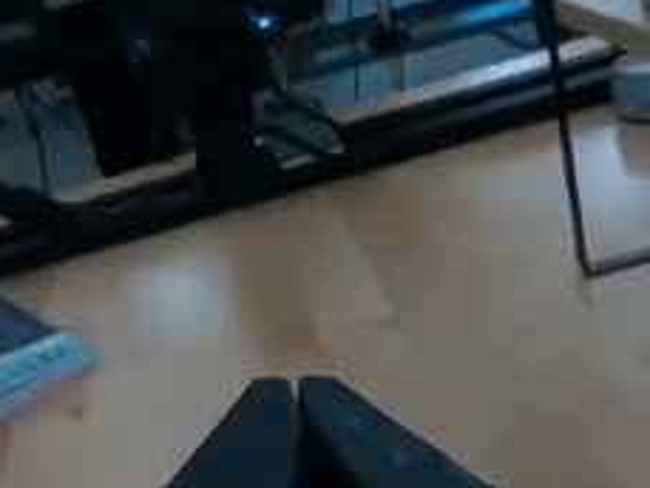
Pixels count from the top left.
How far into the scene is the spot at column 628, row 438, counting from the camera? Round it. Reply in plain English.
Along the camera's viewing axis, the spot at column 628, row 438 is 38 centimetres out.
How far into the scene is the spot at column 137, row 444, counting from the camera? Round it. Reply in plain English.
Along the camera's viewing axis, the spot at column 137, row 444 is 45 centimetres out.
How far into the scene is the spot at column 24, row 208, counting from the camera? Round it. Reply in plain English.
Along the camera's viewing axis, the spot at column 24, row 208 is 70 centimetres out.
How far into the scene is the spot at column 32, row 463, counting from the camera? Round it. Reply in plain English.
Along the camera's viewing axis, the spot at column 32, row 463 is 45 centimetres out.
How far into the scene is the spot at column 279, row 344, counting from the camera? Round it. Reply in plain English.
Along the camera's viewing axis, the spot at column 279, row 344 is 51 centimetres out.
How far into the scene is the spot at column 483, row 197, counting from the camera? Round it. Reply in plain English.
Along the camera's viewing axis, the spot at column 483, row 197 is 63 centimetres out.
